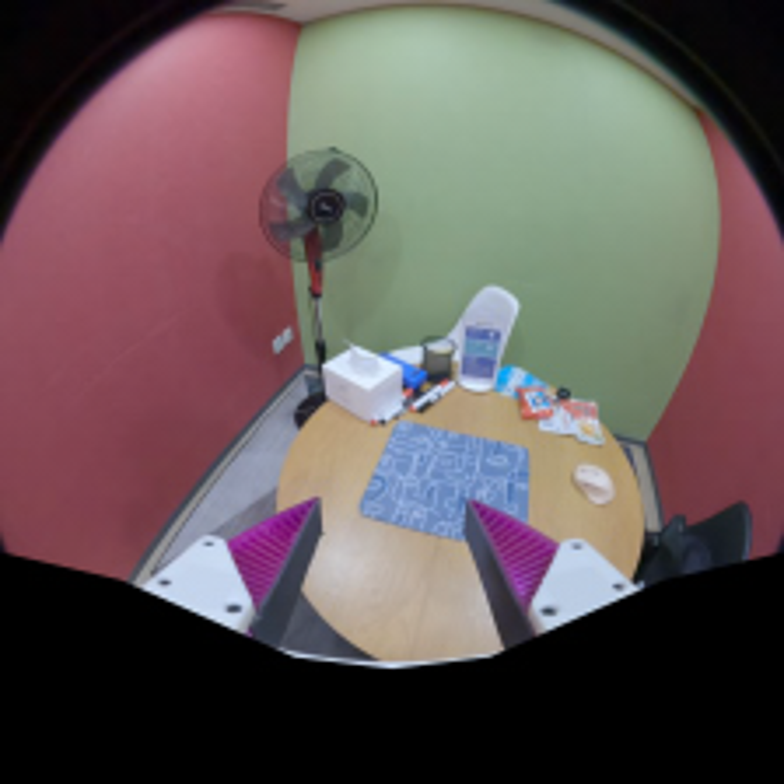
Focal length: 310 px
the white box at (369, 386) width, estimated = 17.1 centimetres.
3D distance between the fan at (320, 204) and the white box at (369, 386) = 69.4 centimetres.
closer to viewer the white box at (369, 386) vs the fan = The white box.
